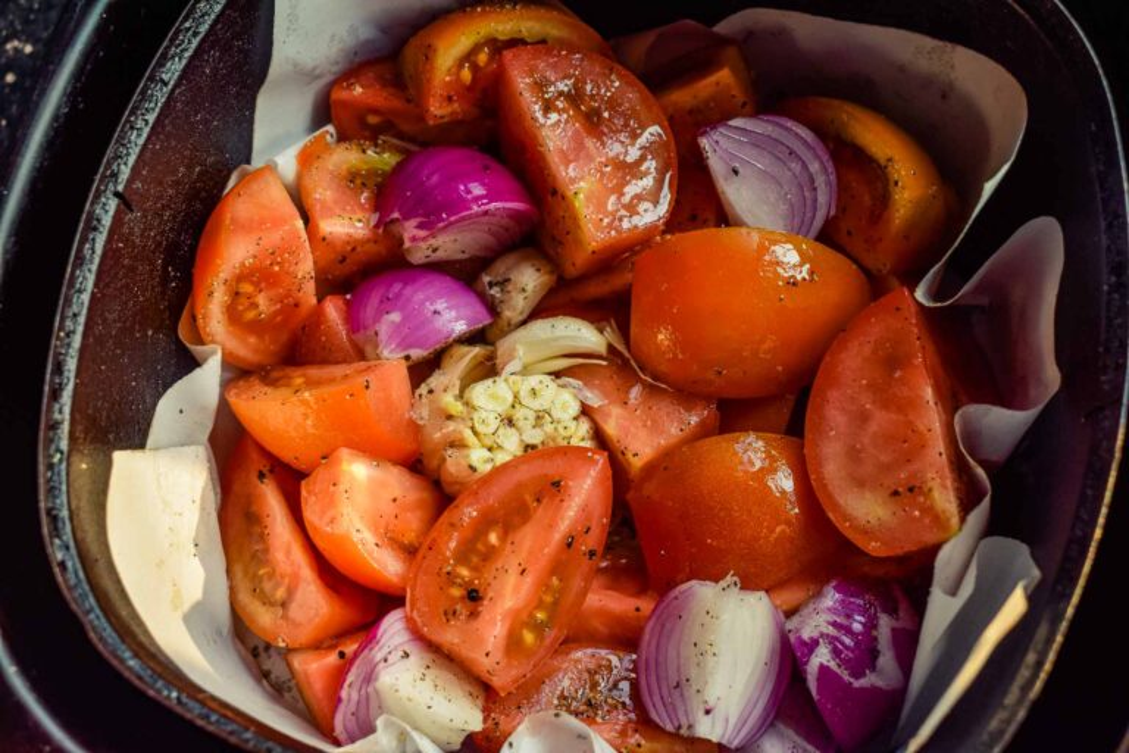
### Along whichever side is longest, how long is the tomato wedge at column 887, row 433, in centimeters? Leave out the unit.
6.0

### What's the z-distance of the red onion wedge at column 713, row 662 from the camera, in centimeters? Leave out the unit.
38.0

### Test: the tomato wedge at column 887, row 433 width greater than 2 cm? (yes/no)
Yes.

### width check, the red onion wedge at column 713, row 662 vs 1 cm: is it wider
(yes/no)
Yes.

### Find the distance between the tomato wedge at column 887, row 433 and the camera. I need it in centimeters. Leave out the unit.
38.7

